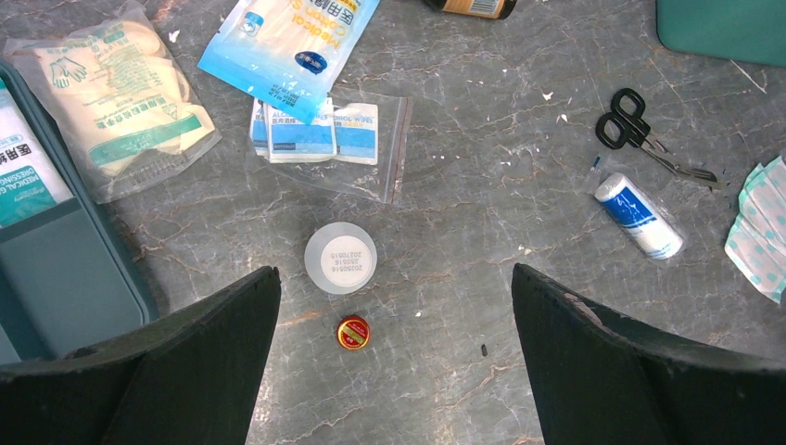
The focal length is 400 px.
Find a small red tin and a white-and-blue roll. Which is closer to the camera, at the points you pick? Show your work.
Small red tin: pixel (352, 332), depth ≈ 30.8 cm
White-and-blue roll: pixel (640, 215), depth ≈ 34.3 cm
Compare the depths: 30.8 < 34.3
Closer to the camera: small red tin
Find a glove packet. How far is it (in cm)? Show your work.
Pixel: (121, 102)
Opposite edges: (72, 32), (164, 180)
Apparent size = sqrt((164 - 72)^2 + (180 - 32)^2) = 174 px
Physical size ≈ 11.8 cm
Depth = focal length * physical size / apparent size = 400 * 11.8 / 174 = 27.1 cm
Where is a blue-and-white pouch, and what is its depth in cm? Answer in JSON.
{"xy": [287, 42], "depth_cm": 30.6}
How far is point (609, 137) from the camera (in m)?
0.374
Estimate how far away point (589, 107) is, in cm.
37.2
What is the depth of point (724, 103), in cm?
40.4
